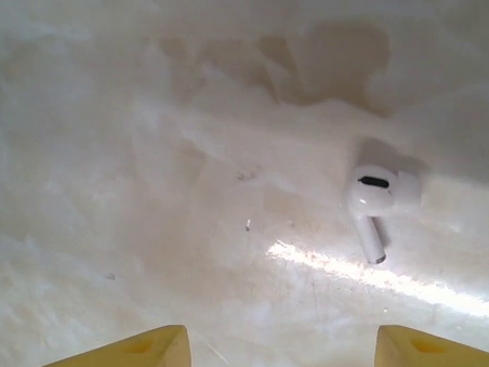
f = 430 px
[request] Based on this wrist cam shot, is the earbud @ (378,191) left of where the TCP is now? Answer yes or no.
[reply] no
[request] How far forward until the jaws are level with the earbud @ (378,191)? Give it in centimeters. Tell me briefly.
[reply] Depth-wise, along the approach, the earbud @ (378,191) lies in front of the fingers by 4.9 cm.
